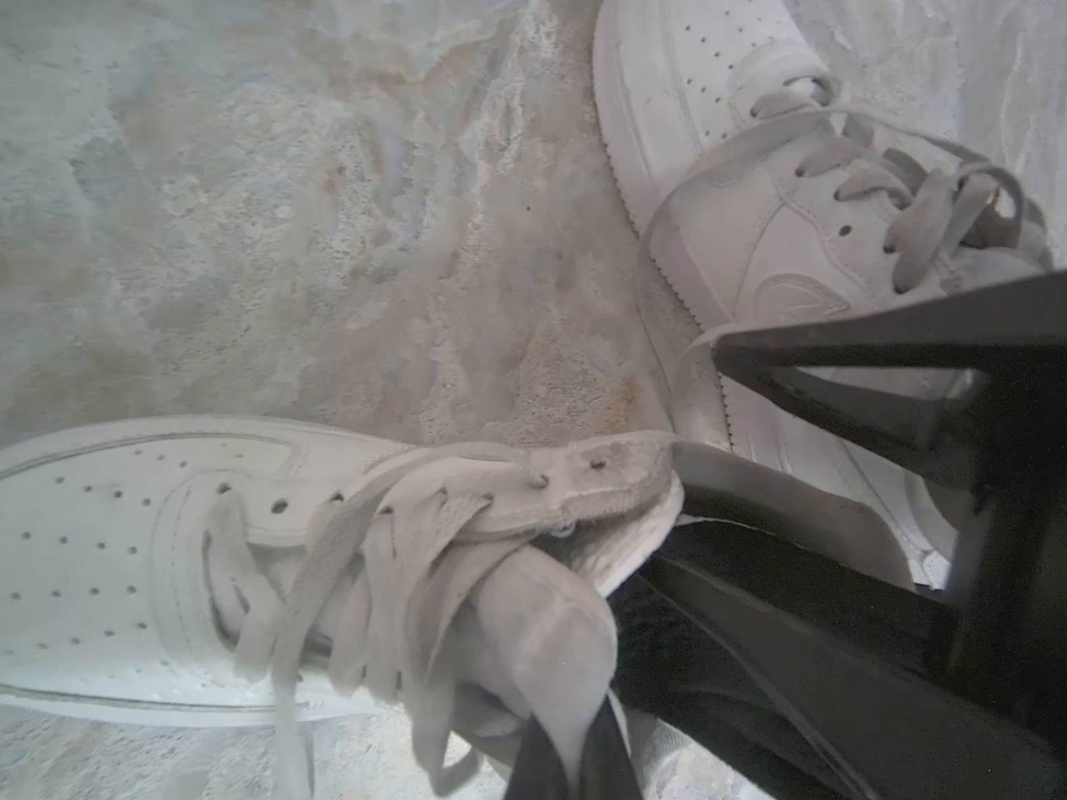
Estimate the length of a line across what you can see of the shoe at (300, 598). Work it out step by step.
Actual size ~ 13.1 cm
Edges: (293, 795), (307, 423)
Size in pixels = sqrt((307 - 293)**2 + (795 - 423)**2) = 372 px
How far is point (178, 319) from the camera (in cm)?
16.0
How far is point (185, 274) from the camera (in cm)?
16.0
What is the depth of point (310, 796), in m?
0.175
